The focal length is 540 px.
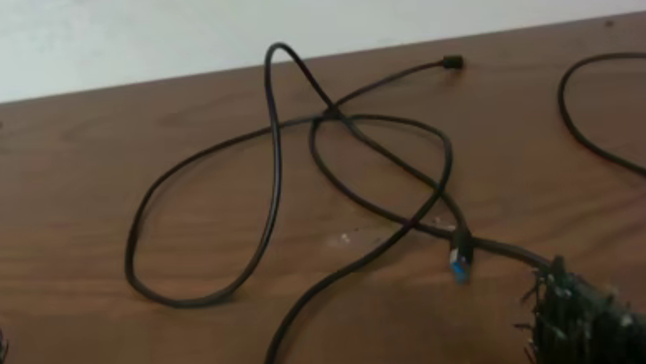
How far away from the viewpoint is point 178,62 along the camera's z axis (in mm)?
595

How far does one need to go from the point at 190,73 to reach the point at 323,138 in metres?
0.221

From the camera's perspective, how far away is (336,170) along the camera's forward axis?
43.1 centimetres

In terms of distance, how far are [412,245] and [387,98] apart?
7.77 inches

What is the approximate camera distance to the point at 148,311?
326mm

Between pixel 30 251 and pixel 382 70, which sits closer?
pixel 30 251

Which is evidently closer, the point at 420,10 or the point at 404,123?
the point at 404,123

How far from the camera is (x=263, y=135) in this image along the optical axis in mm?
483

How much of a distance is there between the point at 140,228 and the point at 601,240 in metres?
0.305

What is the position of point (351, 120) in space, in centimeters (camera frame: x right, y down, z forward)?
(2.4, -5.6, 49.1)

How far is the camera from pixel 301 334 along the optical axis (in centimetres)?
30.6

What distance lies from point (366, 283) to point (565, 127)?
9.03 inches

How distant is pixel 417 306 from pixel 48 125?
0.427m

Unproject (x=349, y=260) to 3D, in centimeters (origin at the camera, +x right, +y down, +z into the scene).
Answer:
(1.6, 4.9, 35.0)

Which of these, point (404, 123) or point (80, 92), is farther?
point (80, 92)

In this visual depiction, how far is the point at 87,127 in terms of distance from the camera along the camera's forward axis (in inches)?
20.70

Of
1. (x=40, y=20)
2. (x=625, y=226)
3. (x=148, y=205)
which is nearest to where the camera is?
(x=625, y=226)

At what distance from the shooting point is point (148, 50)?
0.583 metres

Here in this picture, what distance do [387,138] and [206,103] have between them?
0.642 feet

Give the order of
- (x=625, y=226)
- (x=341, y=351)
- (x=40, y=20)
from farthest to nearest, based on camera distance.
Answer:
(x=40, y=20) → (x=625, y=226) → (x=341, y=351)

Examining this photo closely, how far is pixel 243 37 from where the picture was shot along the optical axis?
58.4 centimetres

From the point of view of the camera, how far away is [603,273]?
32.9cm

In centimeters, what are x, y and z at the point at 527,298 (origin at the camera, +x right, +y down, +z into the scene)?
(11.1, 6.3, 31.8)
